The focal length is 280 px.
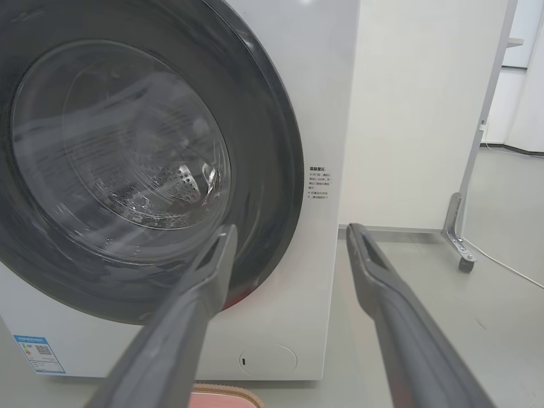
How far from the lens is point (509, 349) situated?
614 mm

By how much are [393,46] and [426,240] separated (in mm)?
770

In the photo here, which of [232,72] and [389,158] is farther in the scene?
[389,158]

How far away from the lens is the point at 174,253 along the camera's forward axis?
1.461ft

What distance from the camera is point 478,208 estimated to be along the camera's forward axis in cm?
146.5

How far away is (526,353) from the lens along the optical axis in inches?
23.58

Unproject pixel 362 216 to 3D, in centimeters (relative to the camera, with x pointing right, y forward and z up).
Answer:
(35.2, 105.1, -4.8)

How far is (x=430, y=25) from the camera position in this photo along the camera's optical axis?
809 millimetres

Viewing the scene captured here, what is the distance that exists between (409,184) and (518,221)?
852 mm

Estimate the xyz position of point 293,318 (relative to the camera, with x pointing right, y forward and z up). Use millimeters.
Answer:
(40, 495, -209)

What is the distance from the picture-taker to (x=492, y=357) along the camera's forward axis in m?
0.60

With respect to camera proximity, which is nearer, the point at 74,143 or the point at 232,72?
the point at 232,72

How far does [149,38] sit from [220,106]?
0.325ft

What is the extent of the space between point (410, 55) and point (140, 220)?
884 mm

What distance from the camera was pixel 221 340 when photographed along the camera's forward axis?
51.6cm

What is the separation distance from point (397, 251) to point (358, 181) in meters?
0.34

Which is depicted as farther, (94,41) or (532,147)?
(532,147)

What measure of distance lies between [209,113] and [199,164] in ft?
0.26

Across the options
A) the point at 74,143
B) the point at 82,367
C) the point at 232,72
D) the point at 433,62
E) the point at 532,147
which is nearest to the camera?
the point at 232,72

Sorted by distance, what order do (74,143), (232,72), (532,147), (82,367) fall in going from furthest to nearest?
(532,147)
(82,367)
(74,143)
(232,72)

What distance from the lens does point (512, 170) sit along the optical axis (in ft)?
7.48

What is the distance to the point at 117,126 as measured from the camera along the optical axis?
0.41 meters

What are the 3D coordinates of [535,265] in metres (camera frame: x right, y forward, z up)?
(1.018, 0.941, -0.233)
